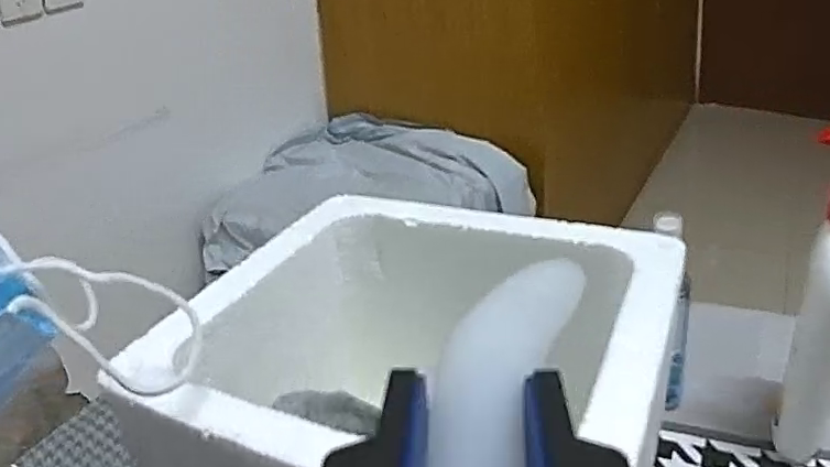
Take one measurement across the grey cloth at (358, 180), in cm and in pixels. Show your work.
Real span ≈ 65.1 cm
Opposite edges: (211, 210), (504, 151)
Span in the image = sqrt((504 - 211)^2 + (210 - 151)^2) = 299 px
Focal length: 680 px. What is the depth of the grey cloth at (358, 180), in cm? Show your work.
Distance from the camera = focal length * real span / span in the image = 680 * 65.1 / 299 = 148.1 cm
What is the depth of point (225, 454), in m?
0.184
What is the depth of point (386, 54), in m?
1.592
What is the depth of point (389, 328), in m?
0.327
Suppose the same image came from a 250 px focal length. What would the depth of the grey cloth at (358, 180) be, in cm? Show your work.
Distance from the camera = focal length * real span / span in the image = 250 * 65.1 / 299 = 54.4 cm
